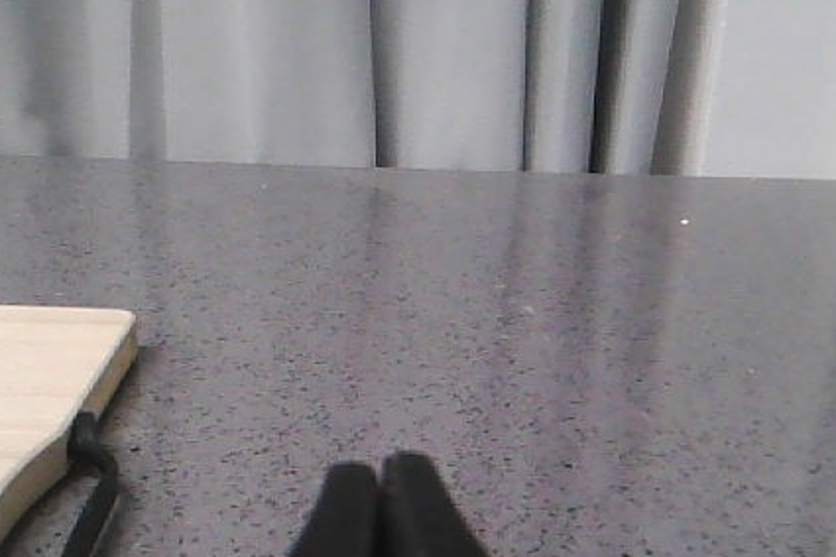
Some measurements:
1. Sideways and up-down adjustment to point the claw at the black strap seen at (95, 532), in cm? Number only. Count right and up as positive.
[-8.2, -9.6]
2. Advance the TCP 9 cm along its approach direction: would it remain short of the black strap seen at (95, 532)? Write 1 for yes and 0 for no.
1
